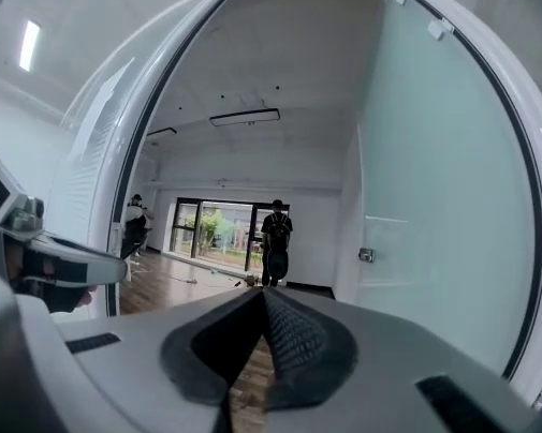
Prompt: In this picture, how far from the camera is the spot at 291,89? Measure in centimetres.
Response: roughly 222.9 centimetres

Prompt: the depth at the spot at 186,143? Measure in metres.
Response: roughly 4.032 metres

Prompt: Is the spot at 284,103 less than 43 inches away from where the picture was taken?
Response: no

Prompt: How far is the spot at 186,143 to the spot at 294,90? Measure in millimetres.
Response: roughly 3380 millimetres

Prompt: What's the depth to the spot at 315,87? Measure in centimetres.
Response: roughly 209.7 centimetres

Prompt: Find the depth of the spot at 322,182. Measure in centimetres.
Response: roughly 318.2 centimetres

